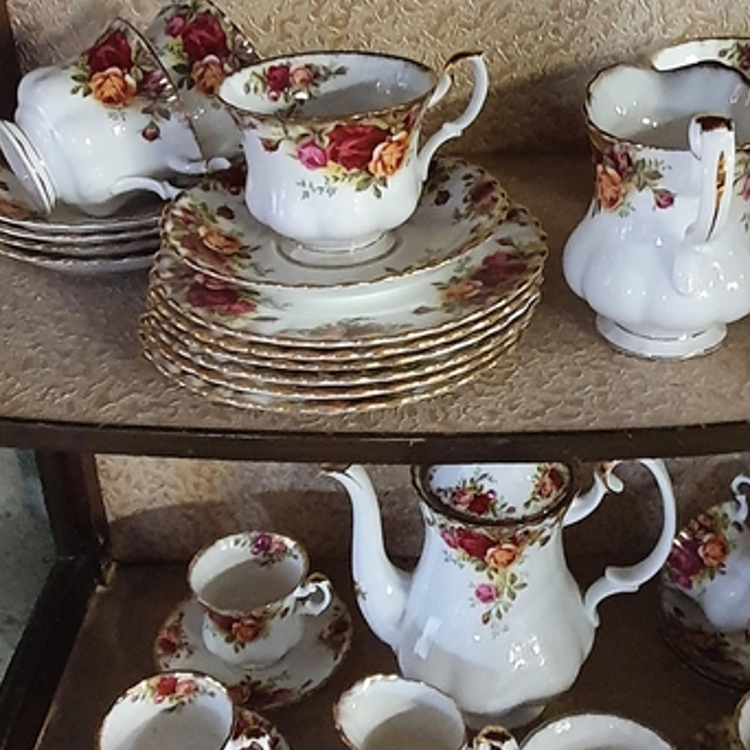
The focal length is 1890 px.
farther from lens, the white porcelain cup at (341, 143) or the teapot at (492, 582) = teapot
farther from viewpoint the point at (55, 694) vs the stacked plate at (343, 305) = point at (55, 694)
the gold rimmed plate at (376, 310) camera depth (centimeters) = 79.4
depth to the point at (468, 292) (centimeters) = 80.4
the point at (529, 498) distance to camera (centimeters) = 96.4
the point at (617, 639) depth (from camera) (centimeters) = 108.3
